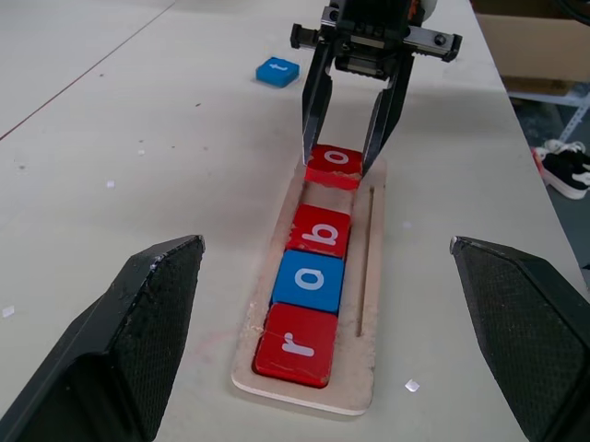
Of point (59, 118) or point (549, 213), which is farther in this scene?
point (59, 118)

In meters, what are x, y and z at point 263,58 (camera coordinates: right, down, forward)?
(-0.030, -0.162, 0.356)

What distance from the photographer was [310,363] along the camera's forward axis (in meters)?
0.150

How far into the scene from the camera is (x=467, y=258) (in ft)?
0.304

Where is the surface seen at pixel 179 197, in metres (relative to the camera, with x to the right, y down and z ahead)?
(-0.070, -0.016, 0.223)

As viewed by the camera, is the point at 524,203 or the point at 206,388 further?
the point at 524,203

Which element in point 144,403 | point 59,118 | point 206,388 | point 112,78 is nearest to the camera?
point 144,403

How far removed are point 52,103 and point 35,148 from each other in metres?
0.057

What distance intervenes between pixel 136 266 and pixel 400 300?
140 mm

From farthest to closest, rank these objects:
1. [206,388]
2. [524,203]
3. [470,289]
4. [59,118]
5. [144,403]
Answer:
[59,118] > [524,203] > [206,388] > [470,289] > [144,403]

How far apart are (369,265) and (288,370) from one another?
0.069m

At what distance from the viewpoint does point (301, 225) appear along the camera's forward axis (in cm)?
20.1

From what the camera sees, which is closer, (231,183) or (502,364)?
(502,364)

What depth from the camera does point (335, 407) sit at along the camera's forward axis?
0.143 metres

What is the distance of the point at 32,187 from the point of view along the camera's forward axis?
0.221 meters

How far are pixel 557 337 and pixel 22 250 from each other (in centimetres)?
22.7

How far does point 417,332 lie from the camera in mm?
169

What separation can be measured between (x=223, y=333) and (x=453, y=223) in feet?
0.484

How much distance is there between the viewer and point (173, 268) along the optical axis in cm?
8.1

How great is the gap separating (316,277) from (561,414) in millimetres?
123

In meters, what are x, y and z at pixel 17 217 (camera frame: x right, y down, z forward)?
(-0.157, -0.003, 0.205)

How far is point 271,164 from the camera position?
0.818 ft

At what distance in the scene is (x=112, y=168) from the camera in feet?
0.773
